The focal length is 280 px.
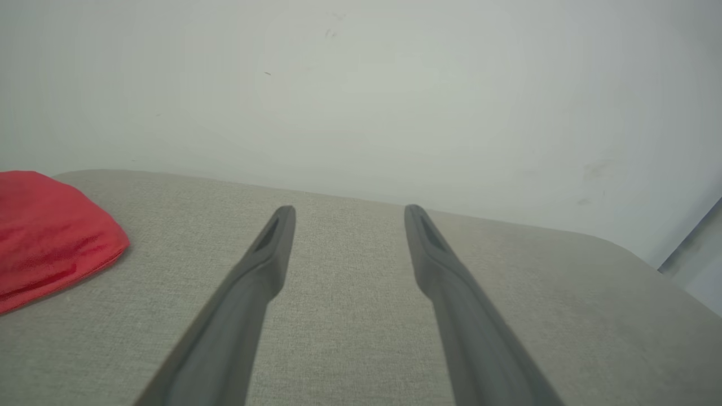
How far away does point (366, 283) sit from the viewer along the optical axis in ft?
0.987

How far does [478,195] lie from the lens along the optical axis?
0.704 meters

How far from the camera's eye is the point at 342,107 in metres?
0.575

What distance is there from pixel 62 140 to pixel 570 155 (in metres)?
1.164

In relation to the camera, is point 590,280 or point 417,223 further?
point 590,280

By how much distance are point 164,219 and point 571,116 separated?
2.702ft

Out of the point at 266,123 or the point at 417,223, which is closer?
the point at 417,223

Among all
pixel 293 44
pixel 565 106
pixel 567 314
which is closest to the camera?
pixel 567 314

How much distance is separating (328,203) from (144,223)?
9.67 inches

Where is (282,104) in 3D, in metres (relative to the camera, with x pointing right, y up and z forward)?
(-0.155, 0.182, 0.560)

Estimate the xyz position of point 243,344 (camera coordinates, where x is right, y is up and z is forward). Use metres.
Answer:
(-0.027, -0.035, 0.064)

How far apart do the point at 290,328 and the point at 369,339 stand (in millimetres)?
69

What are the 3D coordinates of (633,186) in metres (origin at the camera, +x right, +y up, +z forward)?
(0.777, 0.018, 0.742)

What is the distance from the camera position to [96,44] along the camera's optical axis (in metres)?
0.480

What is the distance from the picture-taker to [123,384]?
17.6cm

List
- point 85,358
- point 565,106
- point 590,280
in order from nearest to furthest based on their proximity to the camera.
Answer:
point 85,358 → point 590,280 → point 565,106

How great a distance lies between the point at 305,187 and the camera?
646 mm

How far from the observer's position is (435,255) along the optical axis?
0.078m

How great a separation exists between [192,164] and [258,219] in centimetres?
33.7

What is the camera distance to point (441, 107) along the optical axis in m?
0.594

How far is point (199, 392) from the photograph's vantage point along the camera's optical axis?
2.00 inches

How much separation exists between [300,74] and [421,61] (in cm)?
24.0

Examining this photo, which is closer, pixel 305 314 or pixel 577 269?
pixel 305 314
